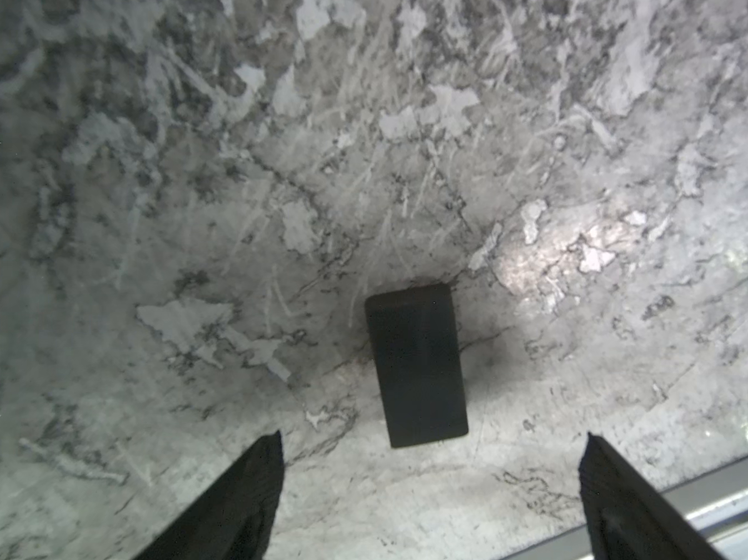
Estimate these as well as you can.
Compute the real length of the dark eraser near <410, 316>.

About 4.4 centimeters.

